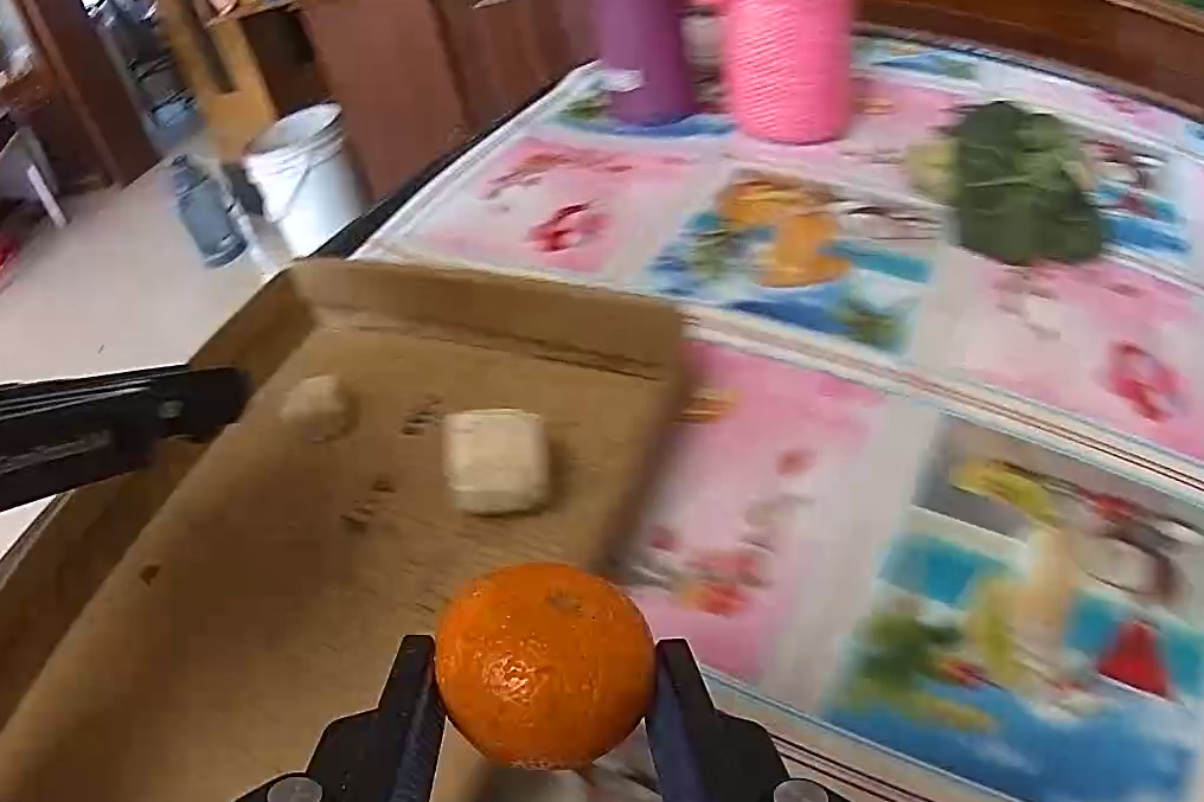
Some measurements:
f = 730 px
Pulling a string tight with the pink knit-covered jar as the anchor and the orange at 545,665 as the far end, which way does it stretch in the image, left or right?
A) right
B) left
B
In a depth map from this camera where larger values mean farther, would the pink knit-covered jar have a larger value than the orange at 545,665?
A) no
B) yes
B
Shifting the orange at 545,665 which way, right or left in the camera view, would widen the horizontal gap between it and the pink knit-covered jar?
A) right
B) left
B
